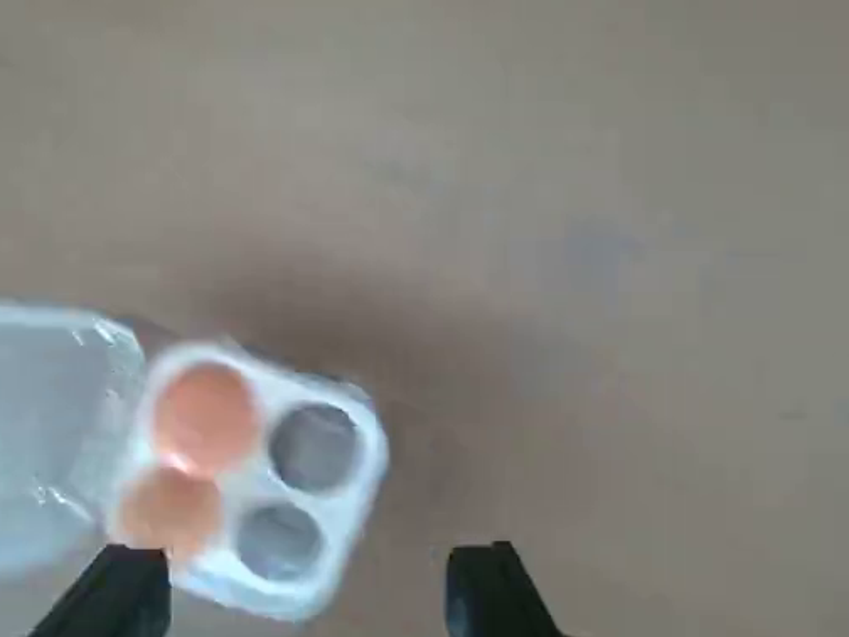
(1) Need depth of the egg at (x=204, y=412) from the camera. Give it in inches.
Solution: Estimated at 9.5 in.
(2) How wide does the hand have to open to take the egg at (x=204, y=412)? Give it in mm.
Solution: Around 40 mm, I'd say.
